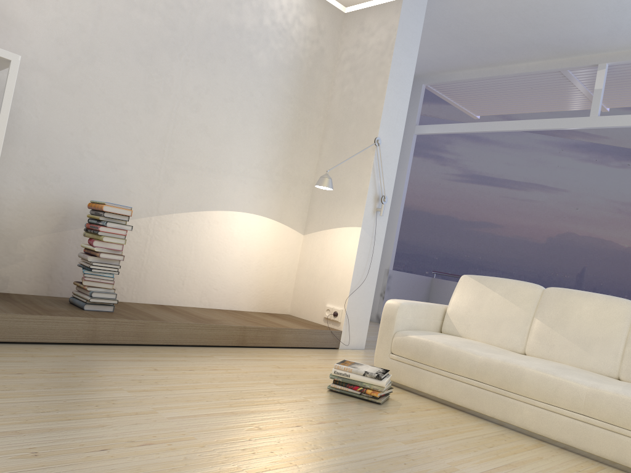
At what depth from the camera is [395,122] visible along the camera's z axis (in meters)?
5.00

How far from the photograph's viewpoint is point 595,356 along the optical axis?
3.33m

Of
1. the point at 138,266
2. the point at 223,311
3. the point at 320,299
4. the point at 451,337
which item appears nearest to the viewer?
the point at 451,337

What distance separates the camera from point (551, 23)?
5.65m

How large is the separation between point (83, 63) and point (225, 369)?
7.48ft

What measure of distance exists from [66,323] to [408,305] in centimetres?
218

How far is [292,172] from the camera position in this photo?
5133 millimetres

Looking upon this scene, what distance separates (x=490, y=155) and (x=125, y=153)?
8659 millimetres

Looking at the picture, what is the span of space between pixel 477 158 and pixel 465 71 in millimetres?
3957

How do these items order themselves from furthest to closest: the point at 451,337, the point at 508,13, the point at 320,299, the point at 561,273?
the point at 561,273, the point at 508,13, the point at 320,299, the point at 451,337

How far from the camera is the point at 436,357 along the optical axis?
3444 millimetres

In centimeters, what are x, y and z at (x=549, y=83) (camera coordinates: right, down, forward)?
(302, -197, 703)

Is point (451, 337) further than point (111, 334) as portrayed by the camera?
Yes

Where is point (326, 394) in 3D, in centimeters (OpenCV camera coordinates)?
(6, 90, 311)

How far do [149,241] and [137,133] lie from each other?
2.69ft

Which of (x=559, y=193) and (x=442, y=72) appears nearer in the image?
(x=442, y=72)

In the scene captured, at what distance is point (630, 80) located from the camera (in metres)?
6.51

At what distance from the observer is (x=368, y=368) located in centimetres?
326

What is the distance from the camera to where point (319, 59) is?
5.22 metres

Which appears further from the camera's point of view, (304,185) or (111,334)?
(304,185)

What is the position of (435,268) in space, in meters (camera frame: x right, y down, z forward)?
(2.41, 0.64, 11.01)

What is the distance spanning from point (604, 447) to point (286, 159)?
3.39m

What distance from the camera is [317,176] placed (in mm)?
5316
